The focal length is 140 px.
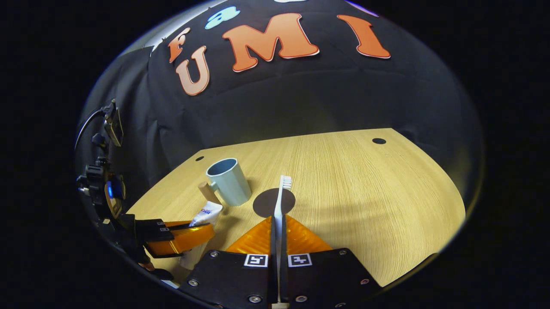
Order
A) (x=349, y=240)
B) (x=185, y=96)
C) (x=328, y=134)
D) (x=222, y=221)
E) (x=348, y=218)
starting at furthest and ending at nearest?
1. (x=185, y=96)
2. (x=328, y=134)
3. (x=222, y=221)
4. (x=348, y=218)
5. (x=349, y=240)

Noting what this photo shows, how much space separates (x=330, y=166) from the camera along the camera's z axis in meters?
0.342

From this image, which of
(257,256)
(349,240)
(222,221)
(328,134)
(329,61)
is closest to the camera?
(257,256)

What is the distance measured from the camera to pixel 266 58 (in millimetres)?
398

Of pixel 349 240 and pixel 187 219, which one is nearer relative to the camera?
pixel 349 240

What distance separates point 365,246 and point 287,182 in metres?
0.169

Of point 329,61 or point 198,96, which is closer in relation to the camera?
point 329,61

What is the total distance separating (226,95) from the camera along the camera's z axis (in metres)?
0.554

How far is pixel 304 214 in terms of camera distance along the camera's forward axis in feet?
0.742

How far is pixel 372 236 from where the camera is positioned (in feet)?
0.456

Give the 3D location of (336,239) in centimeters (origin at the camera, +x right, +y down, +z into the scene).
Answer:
(9.0, 13.8, 16.0)

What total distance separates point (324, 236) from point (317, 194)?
10.7 cm

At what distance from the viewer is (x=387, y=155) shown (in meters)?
0.304

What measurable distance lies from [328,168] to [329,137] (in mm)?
220

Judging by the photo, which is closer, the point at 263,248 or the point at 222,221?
the point at 263,248

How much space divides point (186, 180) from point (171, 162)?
606mm

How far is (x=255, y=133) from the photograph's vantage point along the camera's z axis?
658mm

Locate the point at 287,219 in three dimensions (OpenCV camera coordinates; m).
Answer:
(0.011, 0.072, 0.131)

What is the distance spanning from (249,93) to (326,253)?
622 millimetres

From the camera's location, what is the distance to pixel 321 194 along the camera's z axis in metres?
0.261

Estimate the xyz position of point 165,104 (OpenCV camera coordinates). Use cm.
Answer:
(-76.9, -43.0, 64.6)

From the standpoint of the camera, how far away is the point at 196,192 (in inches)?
14.81

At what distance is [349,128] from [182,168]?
84.7 cm
